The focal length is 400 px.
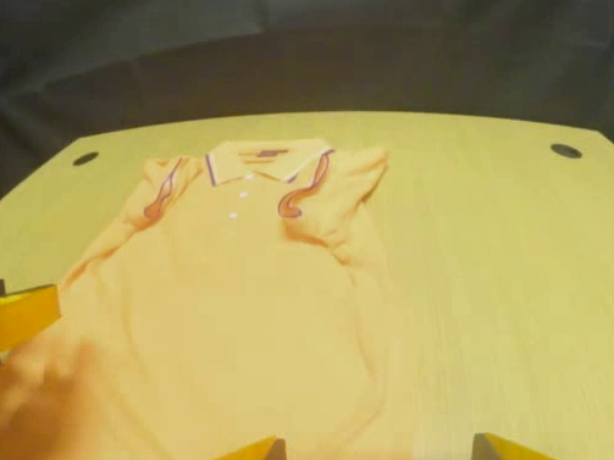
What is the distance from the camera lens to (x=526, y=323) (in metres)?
0.25

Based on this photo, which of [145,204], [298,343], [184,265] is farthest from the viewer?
[145,204]

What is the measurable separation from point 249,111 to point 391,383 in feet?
2.11

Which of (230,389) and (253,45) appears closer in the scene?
(230,389)

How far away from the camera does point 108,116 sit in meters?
0.77

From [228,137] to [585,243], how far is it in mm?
547

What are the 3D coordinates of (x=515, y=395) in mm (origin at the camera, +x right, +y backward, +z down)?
(131, -201, 119)

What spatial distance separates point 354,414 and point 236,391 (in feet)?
0.26

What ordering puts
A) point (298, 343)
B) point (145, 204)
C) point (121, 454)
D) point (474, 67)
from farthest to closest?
1. point (474, 67)
2. point (145, 204)
3. point (298, 343)
4. point (121, 454)

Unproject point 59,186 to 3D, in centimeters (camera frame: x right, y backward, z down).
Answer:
(-42.8, -56.7, -9.8)

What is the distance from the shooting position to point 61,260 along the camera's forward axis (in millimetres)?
381

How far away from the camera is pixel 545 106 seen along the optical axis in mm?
624

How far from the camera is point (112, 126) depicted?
0.78 metres

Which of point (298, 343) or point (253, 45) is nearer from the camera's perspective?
point (298, 343)

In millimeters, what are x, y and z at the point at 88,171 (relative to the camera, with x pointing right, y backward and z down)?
(-382, -595, -125)

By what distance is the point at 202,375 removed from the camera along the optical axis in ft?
0.81

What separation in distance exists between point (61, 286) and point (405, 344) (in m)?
0.33

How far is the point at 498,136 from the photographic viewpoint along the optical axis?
0.56 m

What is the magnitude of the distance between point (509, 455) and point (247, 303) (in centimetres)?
23.5

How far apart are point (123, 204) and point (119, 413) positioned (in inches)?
12.67

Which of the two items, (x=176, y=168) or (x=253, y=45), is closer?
(x=176, y=168)

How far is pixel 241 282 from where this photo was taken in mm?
325

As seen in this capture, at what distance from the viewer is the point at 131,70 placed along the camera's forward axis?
70.0cm
